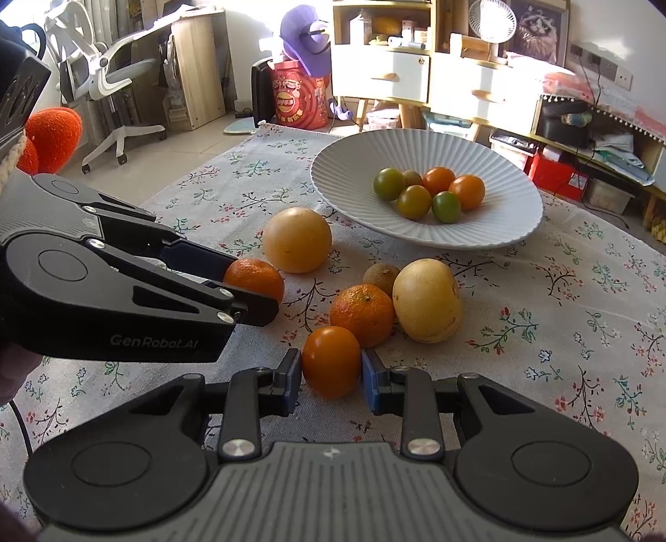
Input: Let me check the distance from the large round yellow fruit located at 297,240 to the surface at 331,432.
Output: 0.124 m
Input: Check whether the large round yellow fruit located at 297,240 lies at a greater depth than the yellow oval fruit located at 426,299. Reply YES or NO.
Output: YES
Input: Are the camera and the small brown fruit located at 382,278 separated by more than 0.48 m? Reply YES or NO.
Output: NO
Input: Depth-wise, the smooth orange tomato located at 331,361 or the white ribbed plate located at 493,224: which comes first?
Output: The smooth orange tomato
